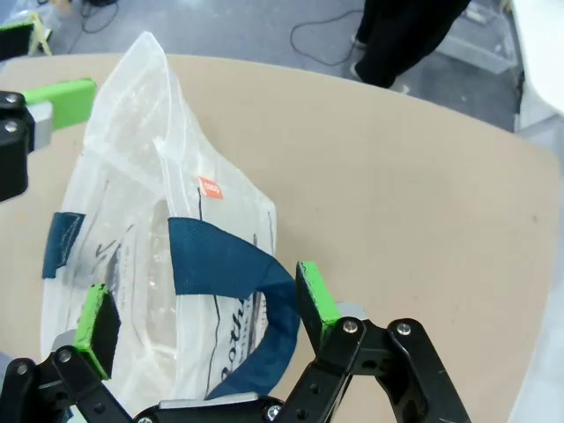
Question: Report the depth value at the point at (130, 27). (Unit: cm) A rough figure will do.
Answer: 154 centimetres

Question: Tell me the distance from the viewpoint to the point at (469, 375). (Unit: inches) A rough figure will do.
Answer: 16 inches

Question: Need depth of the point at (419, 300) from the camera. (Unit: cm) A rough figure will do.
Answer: 43 centimetres

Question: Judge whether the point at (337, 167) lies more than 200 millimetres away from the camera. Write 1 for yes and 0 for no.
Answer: 1

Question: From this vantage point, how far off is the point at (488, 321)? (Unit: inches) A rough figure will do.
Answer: 16 inches

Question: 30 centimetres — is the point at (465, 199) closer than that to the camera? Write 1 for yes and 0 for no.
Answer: 0

